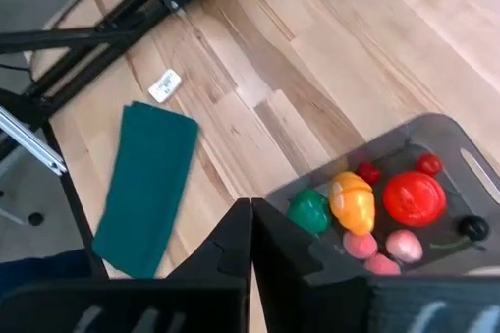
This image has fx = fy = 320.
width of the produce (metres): 0.044
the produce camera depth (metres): 0.317
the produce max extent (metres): 0.062
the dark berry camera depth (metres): 0.307
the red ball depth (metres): 0.307
